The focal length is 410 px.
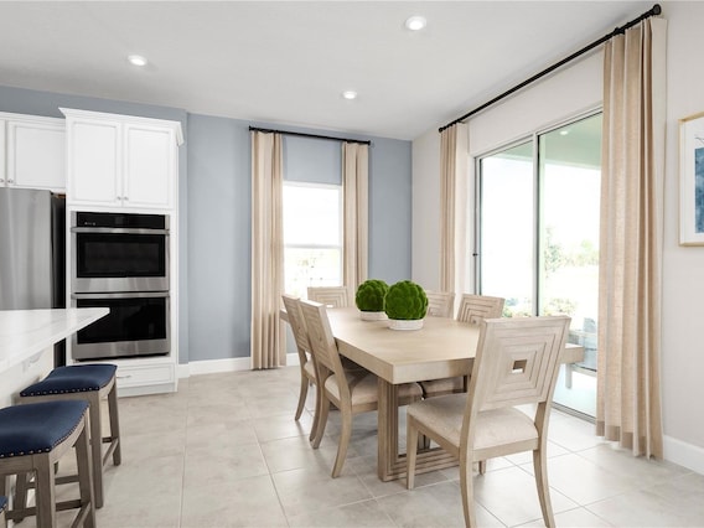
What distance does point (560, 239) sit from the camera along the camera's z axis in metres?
3.35

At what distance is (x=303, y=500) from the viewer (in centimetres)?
204

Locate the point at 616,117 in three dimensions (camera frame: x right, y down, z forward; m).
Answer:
(1.71, -0.95, 2.61)

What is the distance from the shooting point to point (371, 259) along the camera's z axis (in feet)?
17.4

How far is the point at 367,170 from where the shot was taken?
5145mm

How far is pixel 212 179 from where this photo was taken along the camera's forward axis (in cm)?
457

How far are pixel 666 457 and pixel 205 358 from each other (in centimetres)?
407

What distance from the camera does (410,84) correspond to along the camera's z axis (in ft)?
12.2

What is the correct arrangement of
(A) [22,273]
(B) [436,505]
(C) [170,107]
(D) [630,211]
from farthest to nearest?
(C) [170,107]
(A) [22,273]
(D) [630,211]
(B) [436,505]

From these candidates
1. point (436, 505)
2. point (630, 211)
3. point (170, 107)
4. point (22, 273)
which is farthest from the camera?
point (170, 107)

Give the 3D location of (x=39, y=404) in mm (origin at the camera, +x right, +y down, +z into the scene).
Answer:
(-1163, 524, 1581)

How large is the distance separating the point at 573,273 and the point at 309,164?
3108mm

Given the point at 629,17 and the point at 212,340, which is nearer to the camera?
the point at 629,17

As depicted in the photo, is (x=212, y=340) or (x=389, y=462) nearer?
(x=389, y=462)

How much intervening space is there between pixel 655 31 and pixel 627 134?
1.91ft

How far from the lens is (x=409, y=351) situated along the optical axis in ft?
6.01

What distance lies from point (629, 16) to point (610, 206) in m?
1.22

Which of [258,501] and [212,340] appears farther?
[212,340]

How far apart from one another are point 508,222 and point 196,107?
3.37 meters

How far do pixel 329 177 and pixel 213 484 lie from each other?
360 cm

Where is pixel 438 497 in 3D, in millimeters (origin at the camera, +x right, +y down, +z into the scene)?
(425, 1147, 2013)

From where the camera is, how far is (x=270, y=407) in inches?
133

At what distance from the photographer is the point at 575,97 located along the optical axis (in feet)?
10.0
